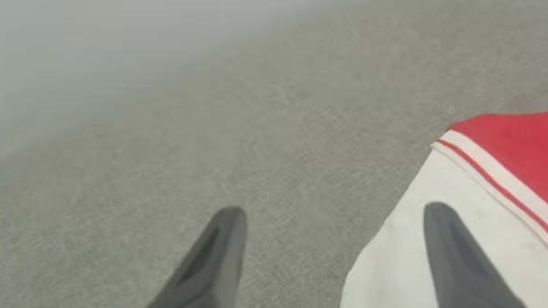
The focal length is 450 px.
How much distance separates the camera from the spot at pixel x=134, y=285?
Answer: Around 9.8 inches.
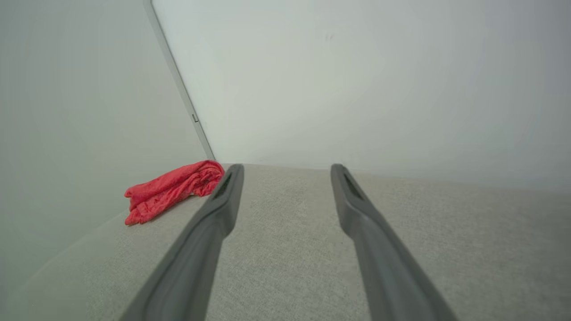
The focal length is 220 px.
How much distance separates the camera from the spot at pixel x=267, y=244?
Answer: Around 11.1 inches.
